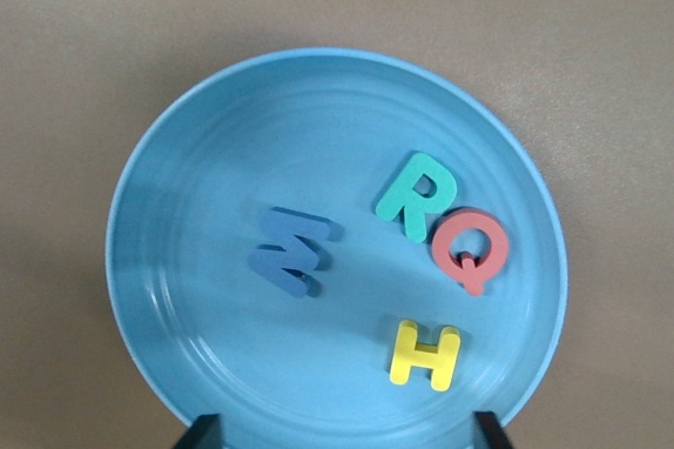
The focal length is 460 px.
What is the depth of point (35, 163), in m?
0.212
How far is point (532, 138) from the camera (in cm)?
19.3
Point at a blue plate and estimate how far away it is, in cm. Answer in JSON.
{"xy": [309, 131], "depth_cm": 19.3}
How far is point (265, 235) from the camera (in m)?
0.209
